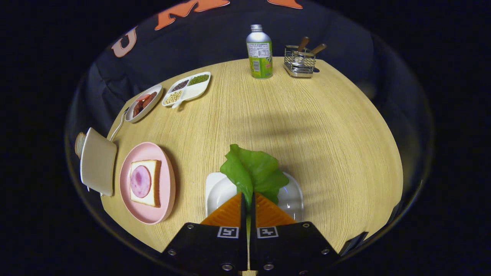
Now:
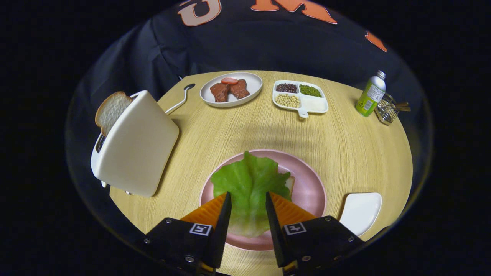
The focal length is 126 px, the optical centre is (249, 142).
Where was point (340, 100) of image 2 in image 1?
[233, 75]
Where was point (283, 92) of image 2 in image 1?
[174, 91]
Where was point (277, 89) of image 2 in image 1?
[172, 90]
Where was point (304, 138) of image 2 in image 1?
[177, 125]
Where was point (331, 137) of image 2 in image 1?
[202, 115]
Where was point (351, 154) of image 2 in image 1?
[226, 125]
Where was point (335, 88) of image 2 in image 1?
[236, 65]
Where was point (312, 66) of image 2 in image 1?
[218, 54]
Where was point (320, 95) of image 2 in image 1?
[206, 79]
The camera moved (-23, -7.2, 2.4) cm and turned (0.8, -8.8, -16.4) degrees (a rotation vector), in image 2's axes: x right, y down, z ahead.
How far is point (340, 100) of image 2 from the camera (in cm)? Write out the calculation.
In image 1: (233, 75)
Lens distortion: too large to triangulate
Depth: about 31.2 cm
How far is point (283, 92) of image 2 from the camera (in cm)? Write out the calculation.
In image 1: (174, 91)
Lens distortion: too large to triangulate
Depth: about 32.9 cm
